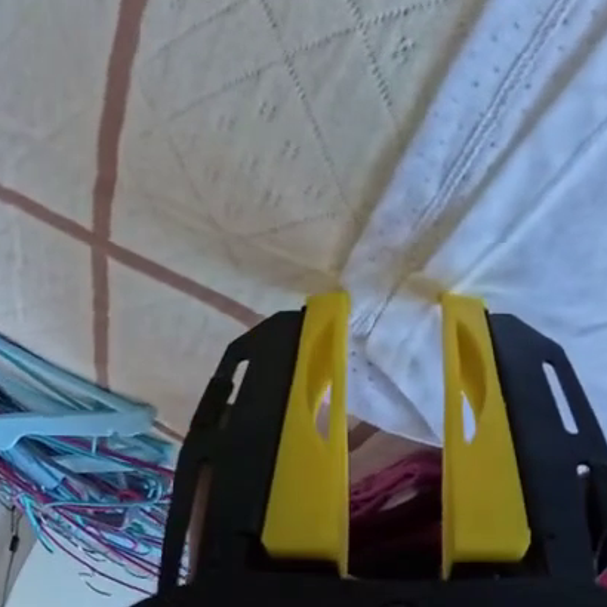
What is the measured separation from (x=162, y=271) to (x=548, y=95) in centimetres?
22.8

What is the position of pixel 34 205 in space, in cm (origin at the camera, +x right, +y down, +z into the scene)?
(-19.7, -6.9, 26.7)

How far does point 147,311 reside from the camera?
0.288 m

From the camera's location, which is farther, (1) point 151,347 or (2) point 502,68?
(1) point 151,347

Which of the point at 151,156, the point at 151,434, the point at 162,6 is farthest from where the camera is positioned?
the point at 151,434

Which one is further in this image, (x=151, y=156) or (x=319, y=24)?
(x=151, y=156)

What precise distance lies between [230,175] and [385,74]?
88mm

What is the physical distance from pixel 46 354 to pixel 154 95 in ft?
1.156

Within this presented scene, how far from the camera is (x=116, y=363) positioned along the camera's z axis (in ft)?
1.178

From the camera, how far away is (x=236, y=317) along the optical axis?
10.05 inches

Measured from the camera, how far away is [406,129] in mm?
149

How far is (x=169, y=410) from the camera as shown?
37.8 cm

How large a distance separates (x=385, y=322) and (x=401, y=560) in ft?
0.520

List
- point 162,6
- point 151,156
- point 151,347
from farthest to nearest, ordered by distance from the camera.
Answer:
point 151,347 → point 151,156 → point 162,6

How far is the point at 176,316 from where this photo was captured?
0.278 m

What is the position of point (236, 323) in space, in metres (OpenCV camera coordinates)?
(-0.042, 0.012, 0.260)

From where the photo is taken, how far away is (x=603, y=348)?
0.169 meters

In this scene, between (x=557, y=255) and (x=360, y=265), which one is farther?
(x=360, y=265)

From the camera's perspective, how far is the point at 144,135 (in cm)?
19.8

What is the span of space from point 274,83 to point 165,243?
119 millimetres

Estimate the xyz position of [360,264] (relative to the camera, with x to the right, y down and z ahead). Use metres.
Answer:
(0.027, -0.019, 0.196)

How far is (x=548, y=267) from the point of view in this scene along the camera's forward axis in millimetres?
158
